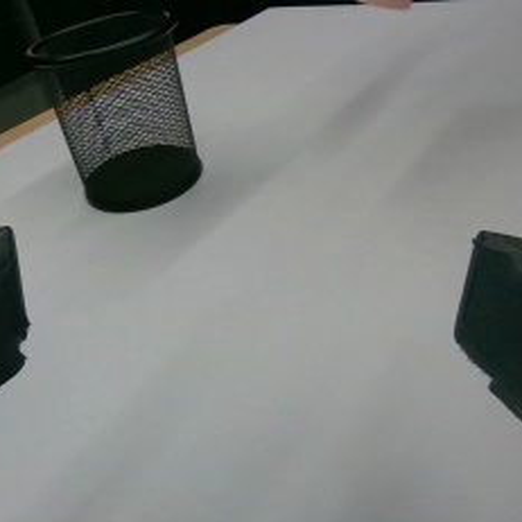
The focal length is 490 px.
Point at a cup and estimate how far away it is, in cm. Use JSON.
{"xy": [105, 62], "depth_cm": 25.8}
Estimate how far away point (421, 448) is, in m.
0.16
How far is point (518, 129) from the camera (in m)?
0.31
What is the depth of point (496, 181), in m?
0.27
